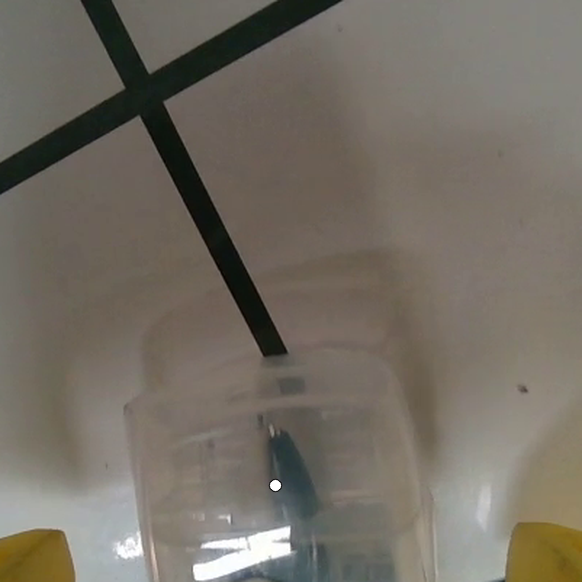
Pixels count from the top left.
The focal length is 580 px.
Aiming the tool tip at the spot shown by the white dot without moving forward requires 0.1 in to the left and 0.5 in up.
